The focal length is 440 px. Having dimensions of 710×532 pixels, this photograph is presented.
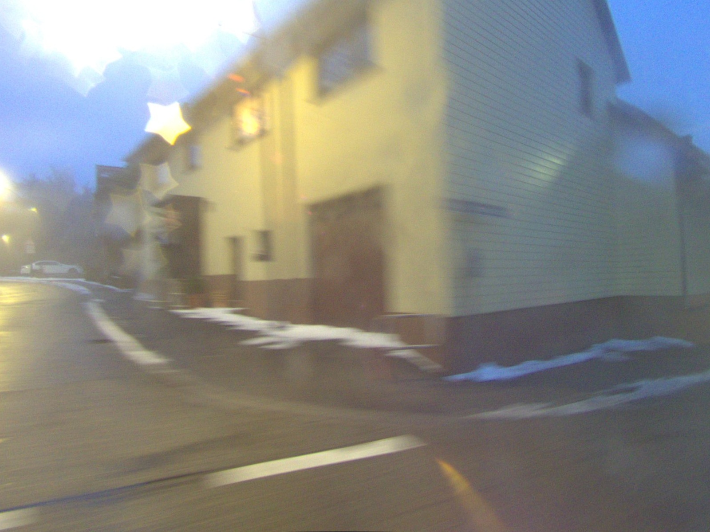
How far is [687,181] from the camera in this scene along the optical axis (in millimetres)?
11107

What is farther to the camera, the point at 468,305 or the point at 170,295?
the point at 170,295

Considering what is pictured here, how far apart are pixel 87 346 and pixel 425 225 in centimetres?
647

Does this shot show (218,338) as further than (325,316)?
No

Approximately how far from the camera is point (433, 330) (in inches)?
247

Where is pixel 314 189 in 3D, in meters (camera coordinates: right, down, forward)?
(-0.80, -1.46, 8.62)

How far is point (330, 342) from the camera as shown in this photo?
7416mm

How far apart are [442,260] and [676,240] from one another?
747 centimetres

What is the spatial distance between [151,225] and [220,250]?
635 cm

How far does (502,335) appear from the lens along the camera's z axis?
745 cm

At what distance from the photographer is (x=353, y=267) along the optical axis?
8211mm

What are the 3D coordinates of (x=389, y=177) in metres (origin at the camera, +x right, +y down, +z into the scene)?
(0.55, -1.37, 7.11)

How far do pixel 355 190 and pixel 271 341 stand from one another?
302 centimetres

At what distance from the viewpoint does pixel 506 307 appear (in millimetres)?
7447

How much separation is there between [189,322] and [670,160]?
11.6 meters

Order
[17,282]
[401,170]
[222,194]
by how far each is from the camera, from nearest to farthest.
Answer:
[401,170], [222,194], [17,282]

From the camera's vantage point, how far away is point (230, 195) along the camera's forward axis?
11388 millimetres

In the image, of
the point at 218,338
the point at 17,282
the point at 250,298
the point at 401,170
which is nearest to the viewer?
the point at 401,170

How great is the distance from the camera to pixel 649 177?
1063 cm

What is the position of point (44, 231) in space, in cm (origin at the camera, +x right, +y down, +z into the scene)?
(-2740, -292, 3785)

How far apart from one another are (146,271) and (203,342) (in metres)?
10.2

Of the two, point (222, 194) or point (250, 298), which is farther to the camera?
point (222, 194)

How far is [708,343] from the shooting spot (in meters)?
9.85
